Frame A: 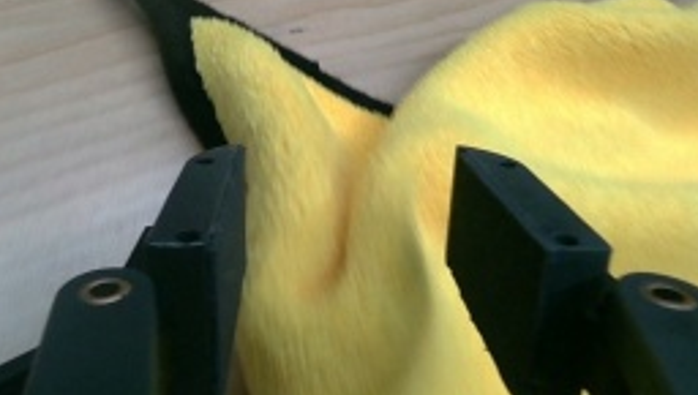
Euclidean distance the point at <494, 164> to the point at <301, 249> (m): 0.046
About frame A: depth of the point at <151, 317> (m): 0.062
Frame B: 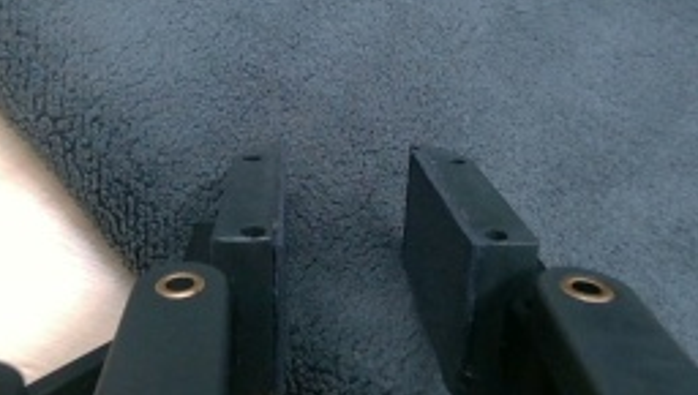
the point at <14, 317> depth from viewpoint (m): 0.099
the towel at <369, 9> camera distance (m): 0.136
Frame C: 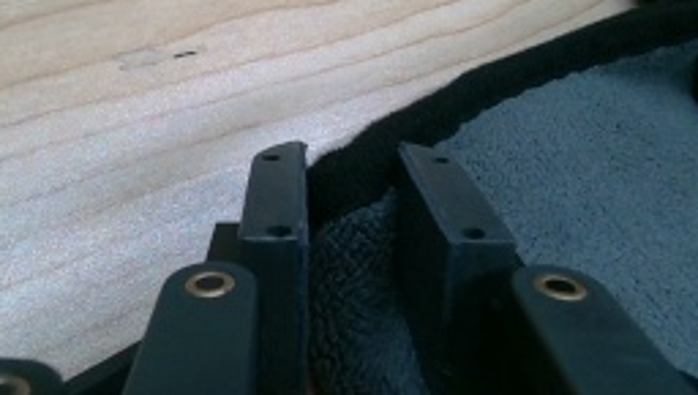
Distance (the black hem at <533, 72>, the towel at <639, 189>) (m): 0.037
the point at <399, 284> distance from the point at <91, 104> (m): 0.068
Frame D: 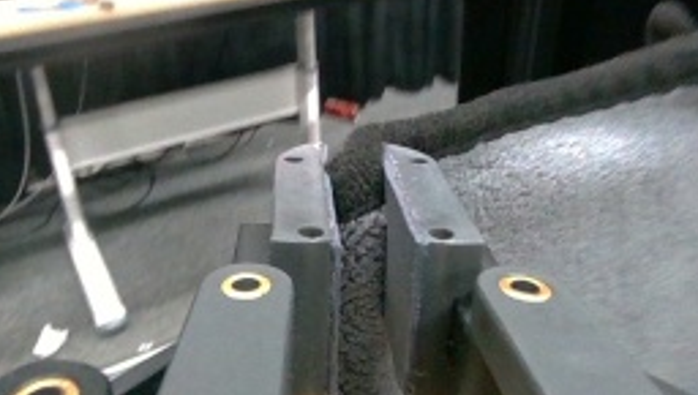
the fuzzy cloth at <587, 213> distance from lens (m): 0.134
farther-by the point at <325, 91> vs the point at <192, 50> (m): 0.419
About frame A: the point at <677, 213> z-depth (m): 0.194
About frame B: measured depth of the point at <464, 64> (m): 0.135
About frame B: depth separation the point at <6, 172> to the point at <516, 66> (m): 0.032
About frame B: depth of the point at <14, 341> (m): 0.097
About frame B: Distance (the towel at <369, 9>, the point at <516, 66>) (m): 0.037
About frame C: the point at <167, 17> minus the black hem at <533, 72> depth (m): -0.023
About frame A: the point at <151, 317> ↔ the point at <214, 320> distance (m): 0.013
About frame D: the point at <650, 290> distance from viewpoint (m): 0.146
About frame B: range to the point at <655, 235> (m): 0.120
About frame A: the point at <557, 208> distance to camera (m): 0.084
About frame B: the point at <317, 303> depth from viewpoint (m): 0.093
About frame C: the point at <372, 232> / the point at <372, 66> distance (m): 0.059
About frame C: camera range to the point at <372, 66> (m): 0.144
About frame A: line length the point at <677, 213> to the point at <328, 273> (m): 0.126
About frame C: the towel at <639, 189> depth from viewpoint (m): 0.143
